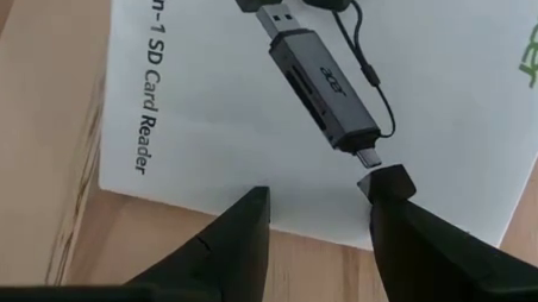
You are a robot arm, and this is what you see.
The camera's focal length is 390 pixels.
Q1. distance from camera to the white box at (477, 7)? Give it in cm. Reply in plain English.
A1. Along the camera's viewing axis, the white box at (477, 7) is 9.2 centimetres out.

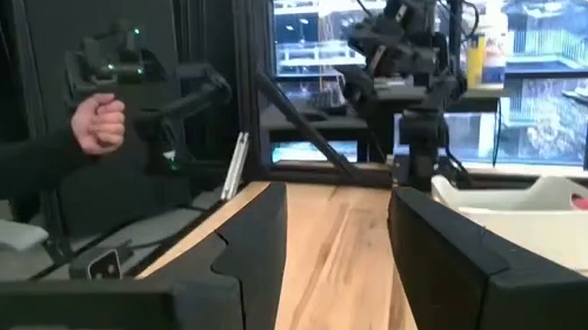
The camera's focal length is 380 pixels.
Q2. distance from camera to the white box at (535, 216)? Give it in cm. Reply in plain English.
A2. Along the camera's viewing axis, the white box at (535, 216) is 44.0 centimetres out.

